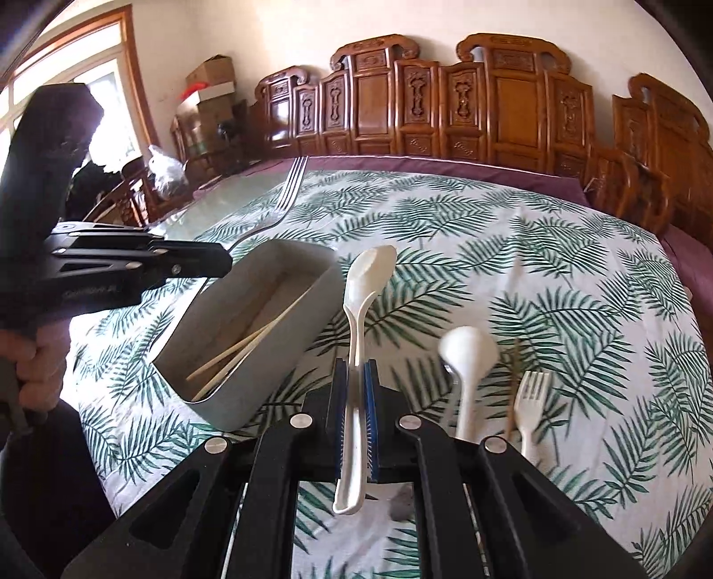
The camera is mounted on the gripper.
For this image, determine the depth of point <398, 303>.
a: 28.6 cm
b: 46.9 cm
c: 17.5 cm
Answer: a: 28.6 cm
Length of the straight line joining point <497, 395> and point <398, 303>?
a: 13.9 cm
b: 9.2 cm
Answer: a: 13.9 cm
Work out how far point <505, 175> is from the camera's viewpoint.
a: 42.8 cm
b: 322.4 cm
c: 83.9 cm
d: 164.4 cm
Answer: c: 83.9 cm
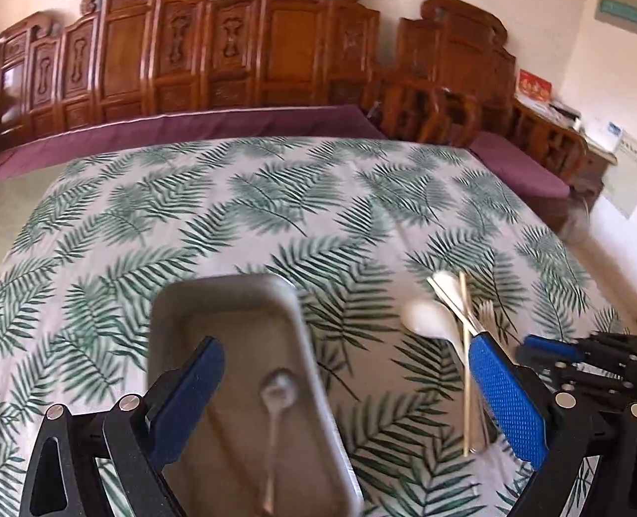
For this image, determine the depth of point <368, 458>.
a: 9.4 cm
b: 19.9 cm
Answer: b: 19.9 cm
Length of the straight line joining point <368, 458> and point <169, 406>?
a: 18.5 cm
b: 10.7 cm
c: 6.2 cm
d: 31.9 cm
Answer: a: 18.5 cm
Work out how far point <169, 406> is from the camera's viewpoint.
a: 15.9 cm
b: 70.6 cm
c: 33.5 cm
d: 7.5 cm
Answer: d: 7.5 cm
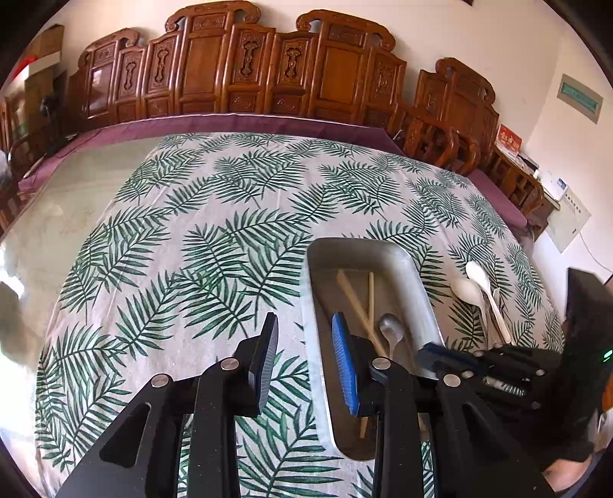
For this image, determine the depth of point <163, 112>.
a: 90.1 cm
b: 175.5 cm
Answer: a: 90.1 cm
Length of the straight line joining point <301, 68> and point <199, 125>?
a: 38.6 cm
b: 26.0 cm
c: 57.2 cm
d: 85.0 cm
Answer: c: 57.2 cm
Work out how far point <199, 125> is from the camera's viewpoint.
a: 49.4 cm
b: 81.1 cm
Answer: b: 81.1 cm
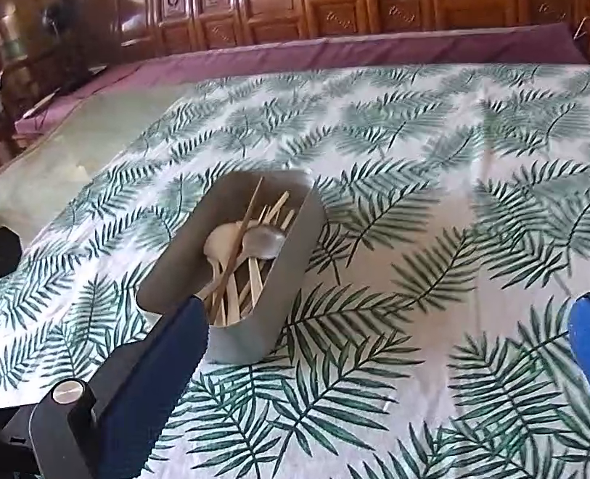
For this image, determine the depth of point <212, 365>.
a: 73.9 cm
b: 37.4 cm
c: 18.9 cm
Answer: b: 37.4 cm
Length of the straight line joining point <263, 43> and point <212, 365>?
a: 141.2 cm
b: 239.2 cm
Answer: a: 141.2 cm
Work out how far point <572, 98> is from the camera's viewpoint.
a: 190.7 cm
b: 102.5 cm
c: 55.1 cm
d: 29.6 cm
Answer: c: 55.1 cm
